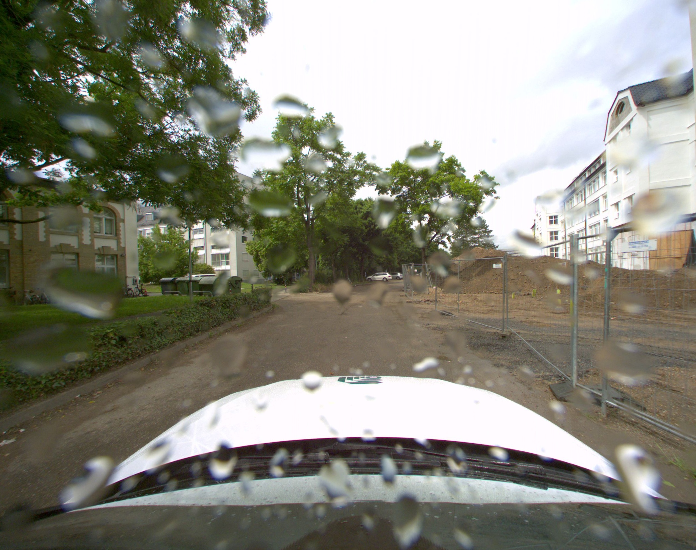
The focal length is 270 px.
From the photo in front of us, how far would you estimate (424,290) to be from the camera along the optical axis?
1832 centimetres

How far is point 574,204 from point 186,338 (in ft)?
242

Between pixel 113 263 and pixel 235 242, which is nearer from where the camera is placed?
pixel 113 263

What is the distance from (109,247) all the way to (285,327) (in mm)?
20435

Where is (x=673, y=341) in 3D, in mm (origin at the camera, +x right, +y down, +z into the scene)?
(6832, 1369, 5376)

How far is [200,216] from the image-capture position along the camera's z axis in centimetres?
692

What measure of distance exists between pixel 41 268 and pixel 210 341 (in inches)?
768

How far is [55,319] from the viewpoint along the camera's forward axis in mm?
8832

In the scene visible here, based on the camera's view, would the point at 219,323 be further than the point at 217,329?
Yes

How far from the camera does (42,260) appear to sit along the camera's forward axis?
56.8 feet

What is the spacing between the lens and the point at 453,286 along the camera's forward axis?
19.5 metres

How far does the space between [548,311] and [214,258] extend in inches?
2031

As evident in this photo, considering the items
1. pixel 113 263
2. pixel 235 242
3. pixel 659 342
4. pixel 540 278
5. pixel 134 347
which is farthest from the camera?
pixel 235 242

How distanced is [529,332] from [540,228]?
82616 mm

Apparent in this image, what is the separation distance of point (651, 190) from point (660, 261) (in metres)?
6.92

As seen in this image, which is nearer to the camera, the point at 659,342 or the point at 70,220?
the point at 659,342

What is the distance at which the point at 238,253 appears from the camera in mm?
48585

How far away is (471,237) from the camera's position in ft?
248

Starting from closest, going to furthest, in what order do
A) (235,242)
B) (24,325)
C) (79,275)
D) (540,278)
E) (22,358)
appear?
(22,358)
(24,325)
(540,278)
(79,275)
(235,242)

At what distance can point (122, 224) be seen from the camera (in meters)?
21.1

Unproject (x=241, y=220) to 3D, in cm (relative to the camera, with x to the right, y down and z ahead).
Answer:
(-393, -198, 1000)

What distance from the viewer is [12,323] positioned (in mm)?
7633

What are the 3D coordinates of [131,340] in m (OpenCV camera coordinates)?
(-3.51, 1.05, 4.44)
